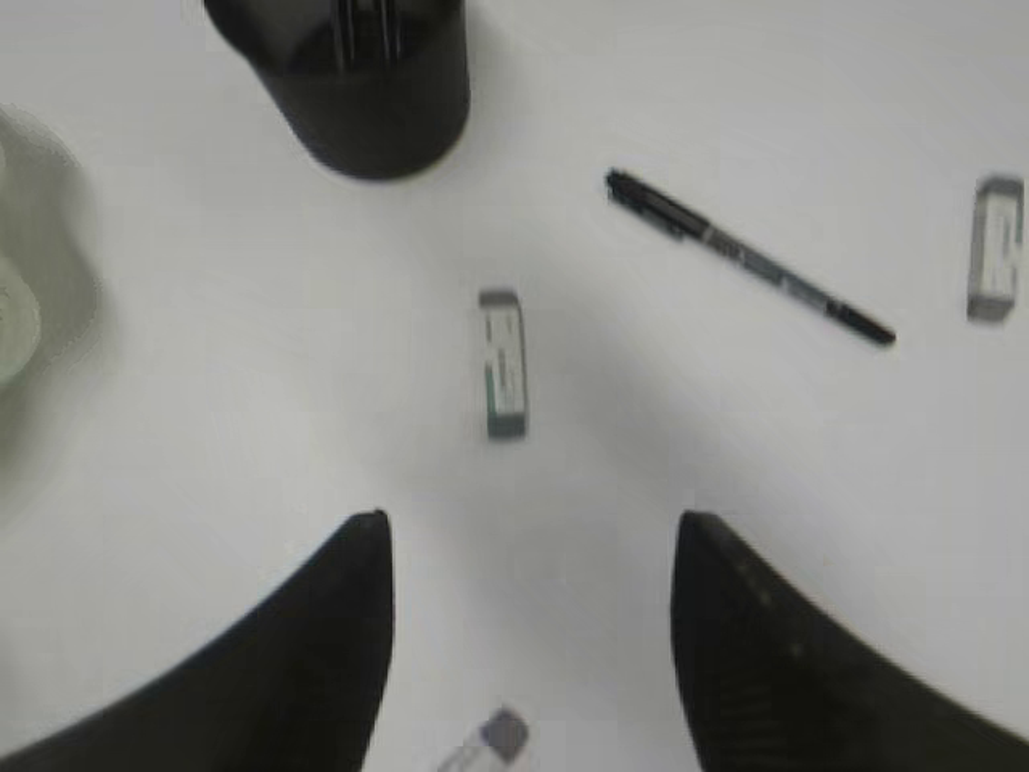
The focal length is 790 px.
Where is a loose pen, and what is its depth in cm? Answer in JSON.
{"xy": [748, 256], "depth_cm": 33.3}
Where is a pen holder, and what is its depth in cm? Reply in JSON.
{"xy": [377, 82], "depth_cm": 29.0}
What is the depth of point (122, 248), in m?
0.34
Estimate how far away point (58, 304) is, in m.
0.34
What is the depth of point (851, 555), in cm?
31.5
